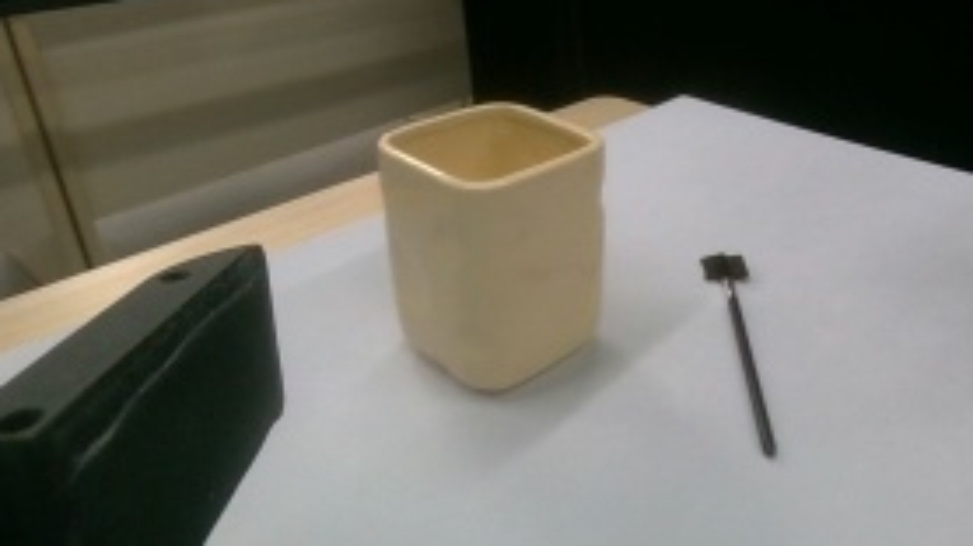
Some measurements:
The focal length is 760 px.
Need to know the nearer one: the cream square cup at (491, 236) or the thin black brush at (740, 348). The cream square cup
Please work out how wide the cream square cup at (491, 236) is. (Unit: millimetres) 95 mm
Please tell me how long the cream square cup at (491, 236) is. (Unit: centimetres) 13.8 cm
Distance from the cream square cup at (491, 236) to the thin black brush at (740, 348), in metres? 0.151 m
